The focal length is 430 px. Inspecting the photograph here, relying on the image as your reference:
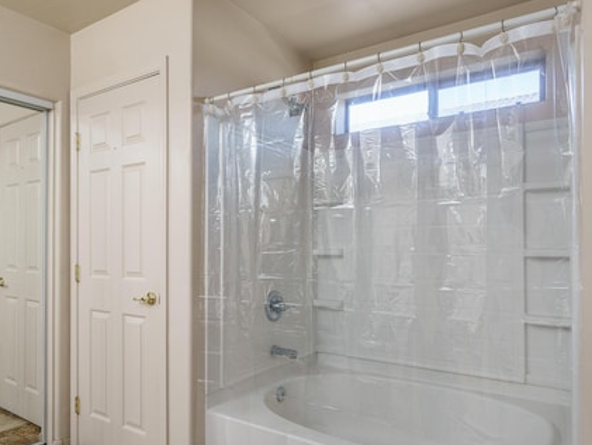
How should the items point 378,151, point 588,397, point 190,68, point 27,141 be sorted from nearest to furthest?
1. point 588,397
2. point 378,151
3. point 190,68
4. point 27,141

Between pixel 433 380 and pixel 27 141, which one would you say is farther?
pixel 27 141

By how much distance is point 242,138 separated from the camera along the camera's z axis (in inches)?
82.2

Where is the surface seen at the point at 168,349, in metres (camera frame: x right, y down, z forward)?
(-0.64, 0.63, 2.09)

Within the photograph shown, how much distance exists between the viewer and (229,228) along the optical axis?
2.10 meters

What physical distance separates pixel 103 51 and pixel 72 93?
1.09ft

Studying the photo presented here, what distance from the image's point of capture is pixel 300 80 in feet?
6.33

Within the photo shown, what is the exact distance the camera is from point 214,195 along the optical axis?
2.12 metres

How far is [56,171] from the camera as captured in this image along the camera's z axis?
2506 millimetres

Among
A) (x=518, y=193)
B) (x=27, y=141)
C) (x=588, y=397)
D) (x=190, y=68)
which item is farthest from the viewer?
(x=27, y=141)

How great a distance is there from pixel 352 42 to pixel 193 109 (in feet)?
4.15

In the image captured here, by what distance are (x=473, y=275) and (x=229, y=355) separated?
47.6 inches

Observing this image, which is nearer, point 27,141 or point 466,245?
point 466,245

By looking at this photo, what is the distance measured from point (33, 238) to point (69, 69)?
40.9 inches

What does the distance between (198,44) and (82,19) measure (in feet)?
2.77

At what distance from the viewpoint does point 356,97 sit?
1.80 m

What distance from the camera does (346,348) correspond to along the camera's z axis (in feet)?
6.40

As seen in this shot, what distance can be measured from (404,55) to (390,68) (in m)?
0.17

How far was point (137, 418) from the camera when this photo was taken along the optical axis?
2199 millimetres

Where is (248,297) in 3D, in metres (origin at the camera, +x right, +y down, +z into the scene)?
(-0.24, 0.37, 2.10)

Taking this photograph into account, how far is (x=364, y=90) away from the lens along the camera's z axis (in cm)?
176

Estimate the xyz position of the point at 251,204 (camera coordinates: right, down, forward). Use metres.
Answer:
(-0.22, -0.08, 2.08)

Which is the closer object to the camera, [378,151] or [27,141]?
[378,151]
